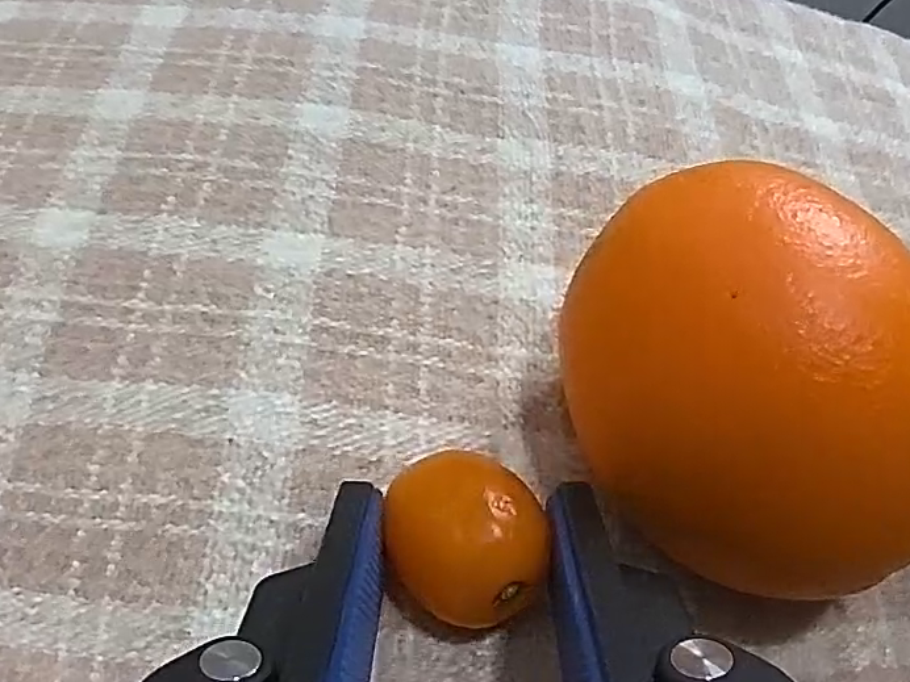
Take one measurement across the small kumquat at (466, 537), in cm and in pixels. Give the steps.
Actual span ≈ 2.7 cm
Opposite edges: (466, 451), (466, 631)
Span in pixels = 631 − 451 = 180 px
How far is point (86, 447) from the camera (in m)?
0.12
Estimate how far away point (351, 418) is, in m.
0.14
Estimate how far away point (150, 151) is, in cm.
16.5
